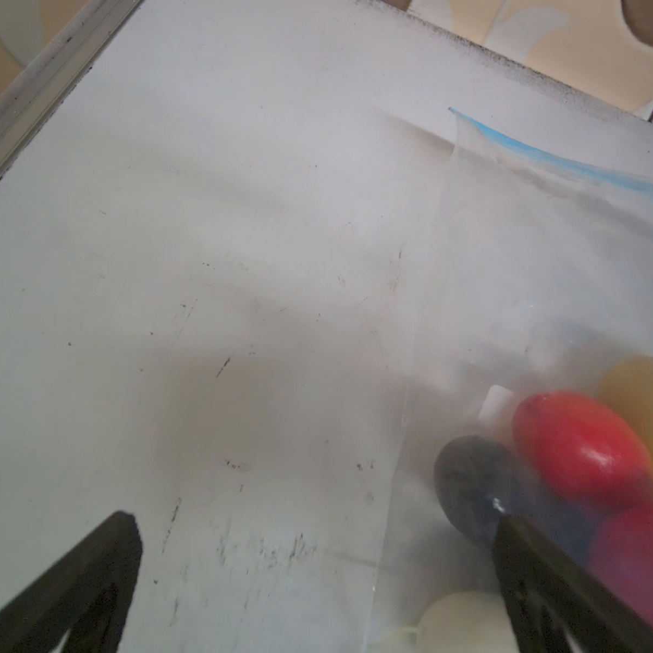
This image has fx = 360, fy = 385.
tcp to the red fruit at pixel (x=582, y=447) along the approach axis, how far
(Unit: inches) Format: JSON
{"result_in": 2.1}
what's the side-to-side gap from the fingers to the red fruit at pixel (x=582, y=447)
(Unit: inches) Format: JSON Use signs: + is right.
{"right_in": 4.5}
